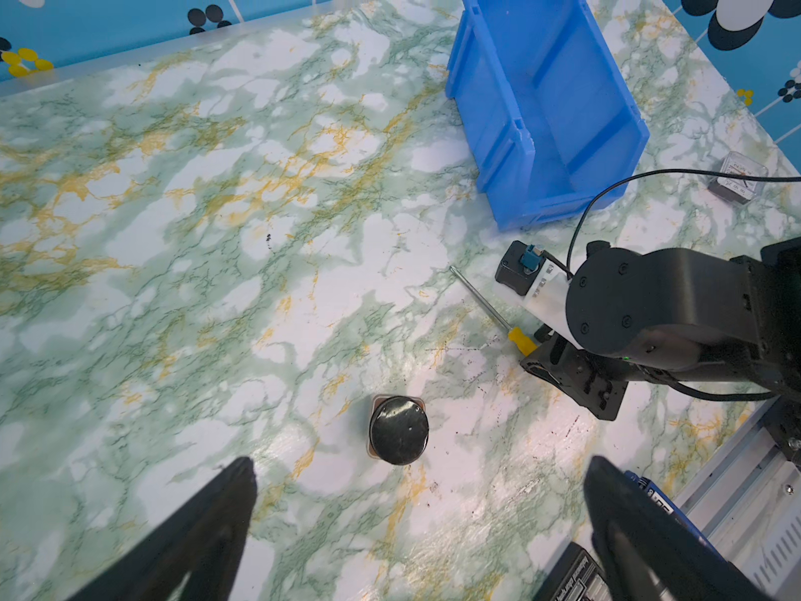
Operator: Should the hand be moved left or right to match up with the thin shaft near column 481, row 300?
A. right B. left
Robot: A. right
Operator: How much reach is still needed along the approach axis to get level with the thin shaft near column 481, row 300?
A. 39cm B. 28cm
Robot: B. 28cm
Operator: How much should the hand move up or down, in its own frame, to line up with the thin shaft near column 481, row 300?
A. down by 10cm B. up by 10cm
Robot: A. down by 10cm
